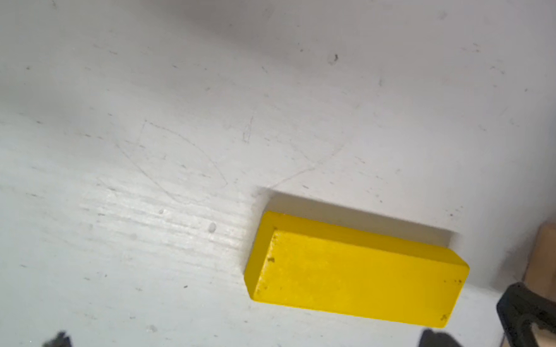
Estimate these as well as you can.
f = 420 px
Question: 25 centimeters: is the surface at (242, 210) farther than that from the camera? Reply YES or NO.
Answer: NO

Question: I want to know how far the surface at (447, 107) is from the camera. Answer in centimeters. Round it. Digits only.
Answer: 17

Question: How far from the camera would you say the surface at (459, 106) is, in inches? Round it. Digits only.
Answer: 7

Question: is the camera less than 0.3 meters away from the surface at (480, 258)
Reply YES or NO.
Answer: YES

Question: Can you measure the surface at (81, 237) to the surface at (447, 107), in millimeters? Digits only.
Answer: 149

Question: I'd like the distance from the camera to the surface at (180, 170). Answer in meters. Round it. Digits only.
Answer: 0.16

